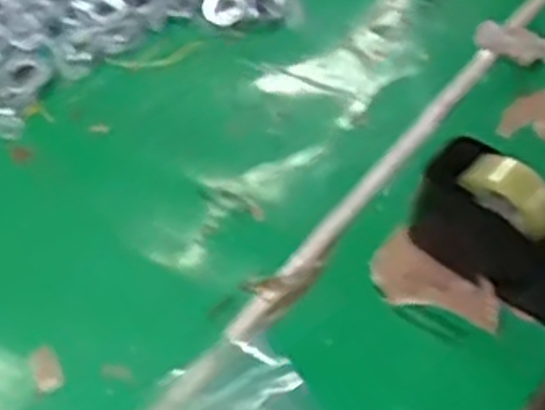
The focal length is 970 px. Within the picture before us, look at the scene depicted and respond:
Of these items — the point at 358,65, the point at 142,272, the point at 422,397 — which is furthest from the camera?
the point at 358,65

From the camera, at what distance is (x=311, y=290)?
56.5 centimetres

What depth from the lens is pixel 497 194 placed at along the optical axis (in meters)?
0.519

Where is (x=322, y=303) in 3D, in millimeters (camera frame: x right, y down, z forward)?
(29, 57, 561)

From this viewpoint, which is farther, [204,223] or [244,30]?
[244,30]

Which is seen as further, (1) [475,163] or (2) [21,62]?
(2) [21,62]

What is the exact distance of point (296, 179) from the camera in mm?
614

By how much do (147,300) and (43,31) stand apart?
239mm

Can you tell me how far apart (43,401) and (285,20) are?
0.316m

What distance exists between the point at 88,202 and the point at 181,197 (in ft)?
0.198

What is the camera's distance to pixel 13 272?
23.34 inches

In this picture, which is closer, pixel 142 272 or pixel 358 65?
pixel 142 272

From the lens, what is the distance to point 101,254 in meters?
0.599

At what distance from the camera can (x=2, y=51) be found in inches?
27.32

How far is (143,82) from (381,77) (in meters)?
0.165

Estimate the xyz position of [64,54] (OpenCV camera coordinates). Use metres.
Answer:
(-0.150, -0.108, 0.687)

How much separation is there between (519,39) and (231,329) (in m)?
0.275

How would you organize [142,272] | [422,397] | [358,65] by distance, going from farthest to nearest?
[358,65], [142,272], [422,397]

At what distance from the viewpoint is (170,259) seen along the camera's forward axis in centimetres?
59.5

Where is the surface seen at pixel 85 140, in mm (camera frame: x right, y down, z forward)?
(-126, -43, 645)

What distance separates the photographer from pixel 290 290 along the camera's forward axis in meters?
0.568

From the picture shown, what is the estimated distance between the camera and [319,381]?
1.765 ft

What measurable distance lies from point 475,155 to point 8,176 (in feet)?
0.983
